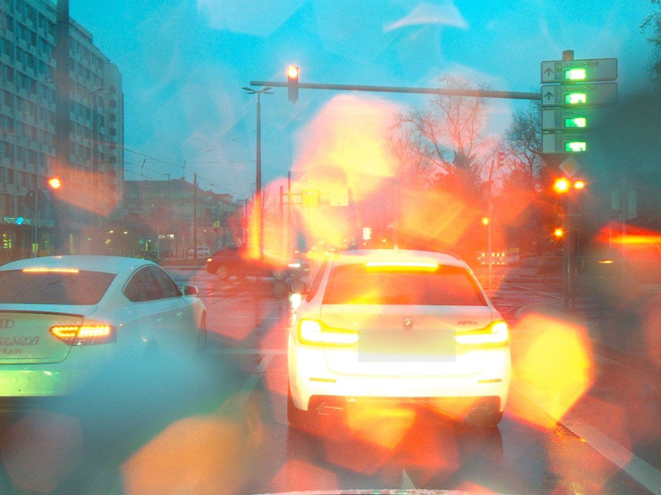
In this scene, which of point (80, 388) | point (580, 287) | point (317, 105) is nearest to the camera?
point (580, 287)

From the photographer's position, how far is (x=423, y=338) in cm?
488

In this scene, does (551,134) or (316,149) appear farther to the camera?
(316,149)

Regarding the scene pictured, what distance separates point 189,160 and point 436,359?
45.3 m

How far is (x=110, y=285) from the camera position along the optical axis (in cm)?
571

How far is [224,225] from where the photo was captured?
4901cm

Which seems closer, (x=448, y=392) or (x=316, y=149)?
(x=448, y=392)

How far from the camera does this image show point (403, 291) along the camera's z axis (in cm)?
491

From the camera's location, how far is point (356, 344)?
488cm

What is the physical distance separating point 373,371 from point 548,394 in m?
1.27

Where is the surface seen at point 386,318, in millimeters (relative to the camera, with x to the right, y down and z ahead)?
(409, 495, 4883)

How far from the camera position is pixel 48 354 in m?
5.14

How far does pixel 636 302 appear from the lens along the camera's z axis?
1581 cm

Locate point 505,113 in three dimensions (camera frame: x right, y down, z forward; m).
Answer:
(4.34, -3.18, 16.42)

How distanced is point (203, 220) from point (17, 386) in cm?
4438

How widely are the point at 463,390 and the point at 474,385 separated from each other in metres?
0.11

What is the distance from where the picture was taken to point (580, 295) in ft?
15.7

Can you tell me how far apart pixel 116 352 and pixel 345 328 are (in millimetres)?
1836

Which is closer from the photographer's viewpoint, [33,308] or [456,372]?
[456,372]

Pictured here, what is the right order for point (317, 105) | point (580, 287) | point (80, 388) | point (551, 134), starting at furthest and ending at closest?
point (317, 105) → point (551, 134) → point (80, 388) → point (580, 287)

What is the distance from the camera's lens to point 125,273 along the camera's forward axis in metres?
6.21

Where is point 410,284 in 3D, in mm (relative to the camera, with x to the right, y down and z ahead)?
(597, 264, 4958)

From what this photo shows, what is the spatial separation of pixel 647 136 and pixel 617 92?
1.23 m
